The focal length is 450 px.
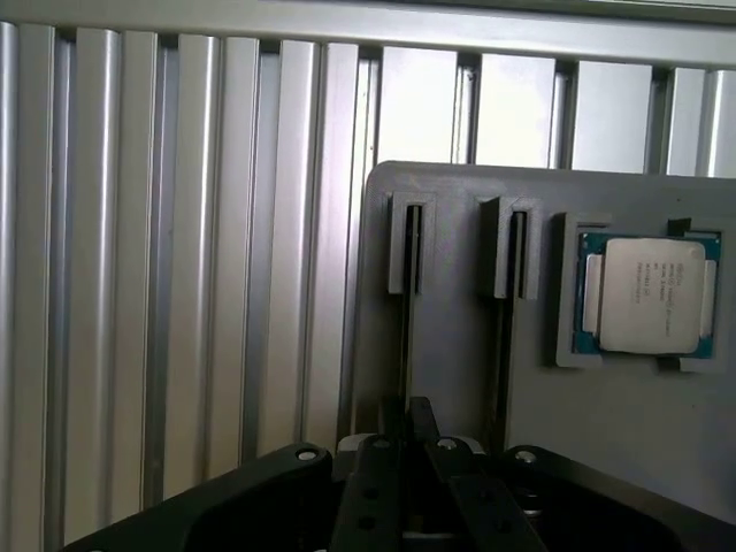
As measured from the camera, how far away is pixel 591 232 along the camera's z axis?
0.539 feet

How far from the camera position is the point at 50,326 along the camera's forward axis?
0.595ft

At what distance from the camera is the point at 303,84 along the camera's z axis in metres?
0.179

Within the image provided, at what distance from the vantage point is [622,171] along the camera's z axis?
18.2 cm

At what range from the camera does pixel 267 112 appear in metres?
0.182

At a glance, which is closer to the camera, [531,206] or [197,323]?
[531,206]

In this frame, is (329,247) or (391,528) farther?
(329,247)

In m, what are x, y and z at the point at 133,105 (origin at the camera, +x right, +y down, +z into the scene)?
(-0.093, -0.070, 0.178)

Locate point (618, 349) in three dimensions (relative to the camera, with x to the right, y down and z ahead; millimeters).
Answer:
(92, 25, 164)

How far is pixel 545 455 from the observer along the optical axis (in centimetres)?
10.2

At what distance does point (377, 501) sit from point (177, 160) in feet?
0.500

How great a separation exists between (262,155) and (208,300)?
0.205ft

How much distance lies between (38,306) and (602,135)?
9.36 inches

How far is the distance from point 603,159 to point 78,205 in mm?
212

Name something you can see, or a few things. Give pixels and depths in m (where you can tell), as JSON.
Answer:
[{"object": "CPU chip", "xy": [649, 293], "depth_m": 0.163}, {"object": "ram", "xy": [406, 335]}]

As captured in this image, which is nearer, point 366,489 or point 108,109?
point 366,489

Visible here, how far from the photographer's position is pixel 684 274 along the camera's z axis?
0.163m

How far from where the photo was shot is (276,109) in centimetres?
18.2
